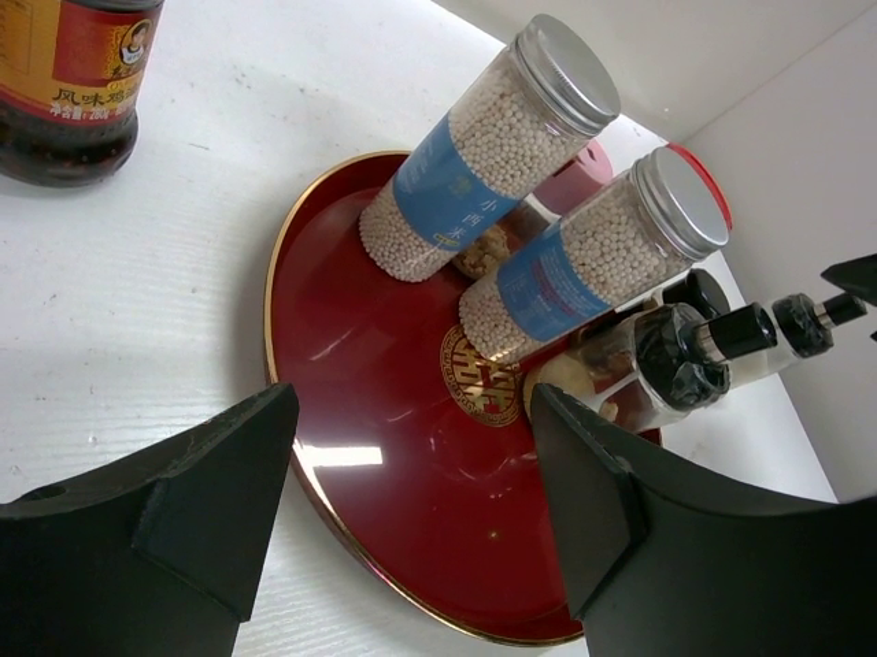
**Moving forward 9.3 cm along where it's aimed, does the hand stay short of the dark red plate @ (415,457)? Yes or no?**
No

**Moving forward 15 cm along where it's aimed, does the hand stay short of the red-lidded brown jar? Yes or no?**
No

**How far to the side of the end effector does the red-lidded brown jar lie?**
Left 11.4 cm

